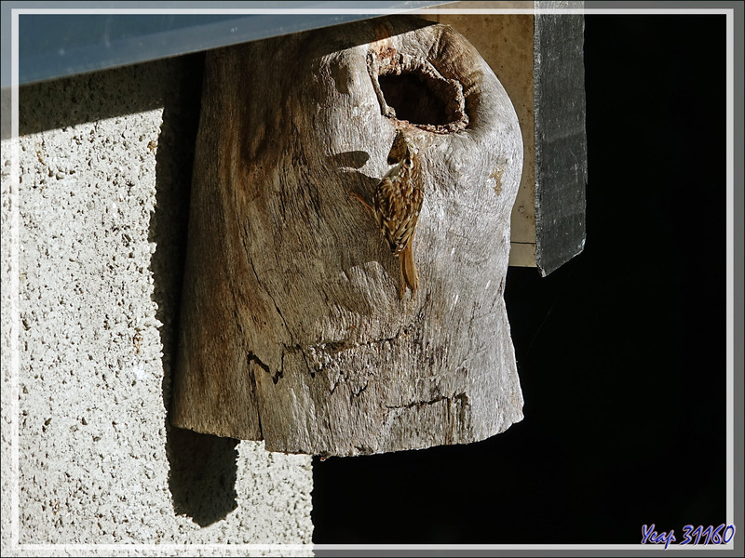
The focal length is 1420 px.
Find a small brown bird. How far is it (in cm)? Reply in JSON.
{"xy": [401, 208], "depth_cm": 98.2}
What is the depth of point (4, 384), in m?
0.931
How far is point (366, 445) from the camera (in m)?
1.042
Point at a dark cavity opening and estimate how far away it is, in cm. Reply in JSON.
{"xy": [418, 98], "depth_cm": 110.8}
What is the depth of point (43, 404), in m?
0.974
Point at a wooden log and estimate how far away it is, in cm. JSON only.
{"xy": [331, 256], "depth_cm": 101.8}
